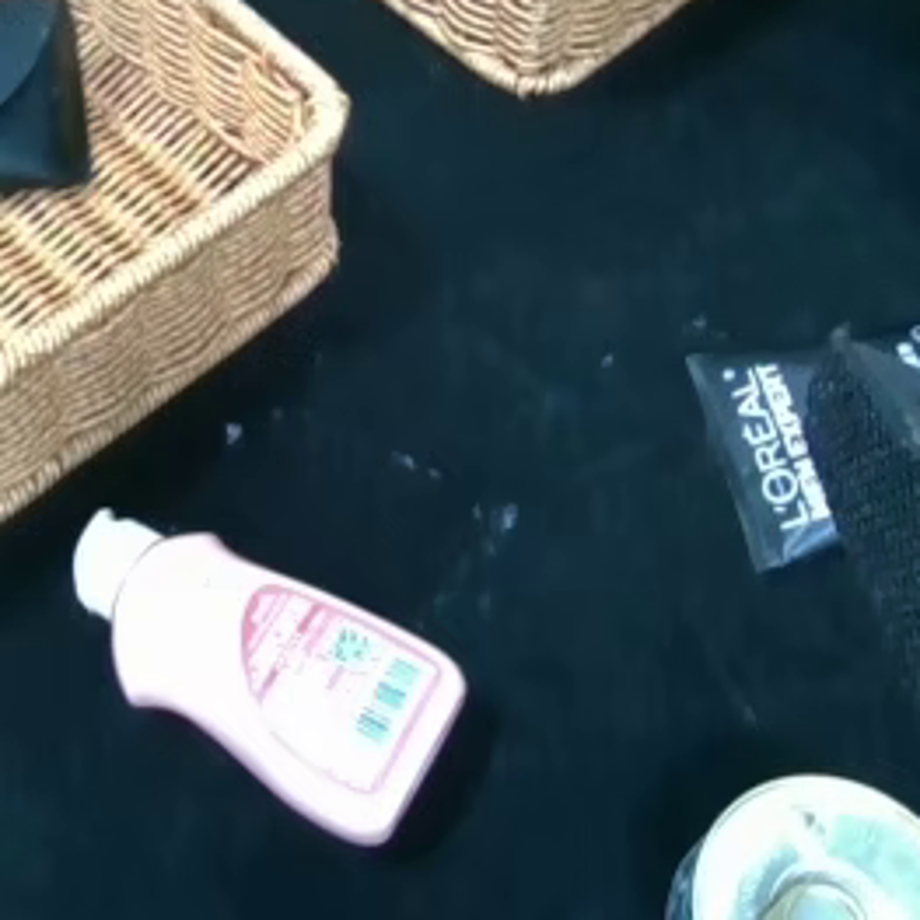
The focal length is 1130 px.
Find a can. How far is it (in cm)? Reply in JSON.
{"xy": [823, 914], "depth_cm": 25.9}
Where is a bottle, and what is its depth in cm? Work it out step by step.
Position in the image: (309, 683)
Opposite edges: (75, 571), (427, 764)
Apparent size = sqrt((427 - 75)**2 + (764 - 571)**2) = 401 px
Actual size ~ 11.0 cm
Distance = focal length * actual size / apparent size = 1130 * 11.0 / 401 = 31.0 cm
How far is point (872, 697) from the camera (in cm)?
31.7
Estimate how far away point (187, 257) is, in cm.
32.2
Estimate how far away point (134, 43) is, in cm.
42.1
